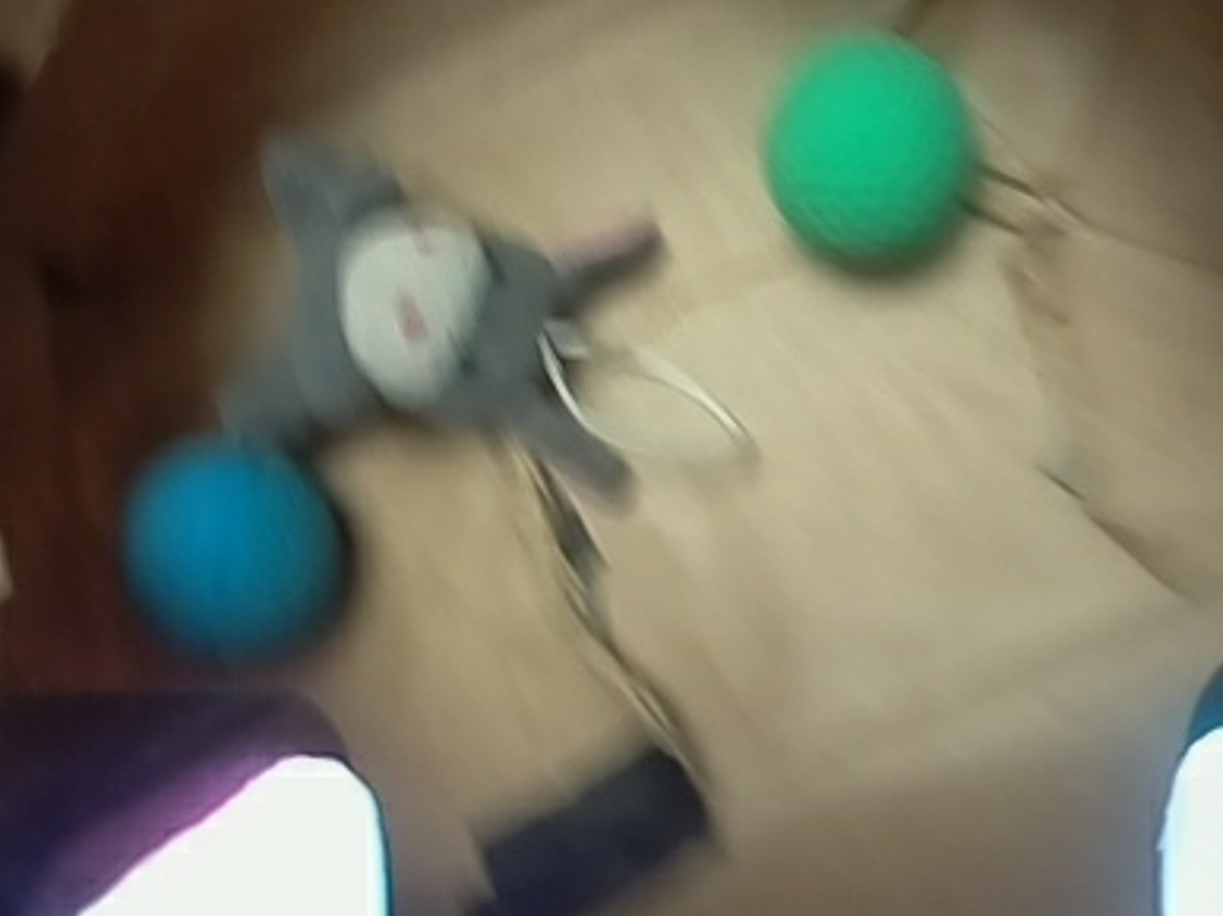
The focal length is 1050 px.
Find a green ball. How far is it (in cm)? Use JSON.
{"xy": [873, 134], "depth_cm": 19.0}
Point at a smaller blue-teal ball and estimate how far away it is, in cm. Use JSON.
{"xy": [235, 532], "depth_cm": 19.4}
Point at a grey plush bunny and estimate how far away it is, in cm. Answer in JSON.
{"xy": [425, 317], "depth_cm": 18.8}
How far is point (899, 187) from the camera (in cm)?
19.1
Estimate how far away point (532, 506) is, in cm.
21.4
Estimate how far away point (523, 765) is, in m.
0.21
